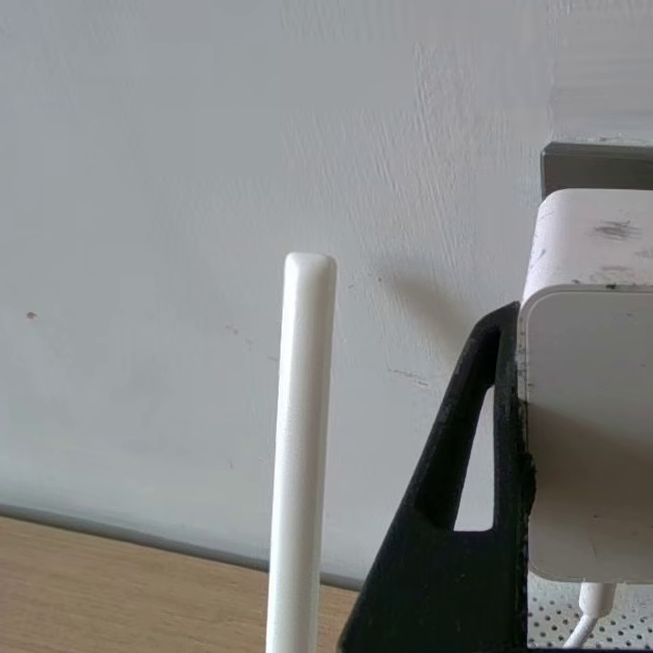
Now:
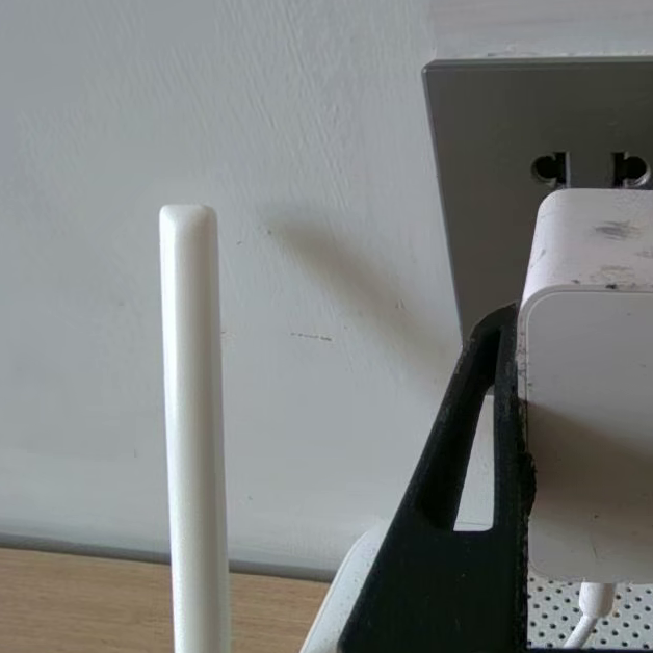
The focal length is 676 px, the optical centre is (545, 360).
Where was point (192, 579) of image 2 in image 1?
[288, 586]
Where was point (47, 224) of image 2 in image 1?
[181, 258]
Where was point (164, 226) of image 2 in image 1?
[290, 266]
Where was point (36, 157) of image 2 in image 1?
[180, 200]
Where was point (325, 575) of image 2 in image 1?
hidden
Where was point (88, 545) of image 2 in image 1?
[178, 543]
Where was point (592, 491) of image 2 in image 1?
moved
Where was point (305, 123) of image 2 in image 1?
[423, 187]
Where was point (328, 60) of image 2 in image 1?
[451, 134]
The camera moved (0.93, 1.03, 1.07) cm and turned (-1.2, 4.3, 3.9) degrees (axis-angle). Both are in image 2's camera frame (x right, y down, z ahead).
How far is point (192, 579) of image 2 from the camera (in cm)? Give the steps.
In image 1: (288, 586)
Lens distortion: small
Without the rotation = (288, 586) rotated by (1.2, -4.3, -3.9) degrees = (246, 596)
Parallax in x = 246 - 192 = 54 px
Pixels from centre = 246 - 545 = -299 px
Depth = (focal length * move right - pixels from centre * move ahead) / parallax = (676 * 0.93 - (-299) * 1.07) / 54 = (628.68 - (-319.93)) / 54 = 948.61 / 54 = 17.6 cm
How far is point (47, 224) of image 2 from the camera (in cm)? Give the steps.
In image 1: (181, 258)
Lens distortion: too large to triangulate
Estimated depth: about 18.2 cm
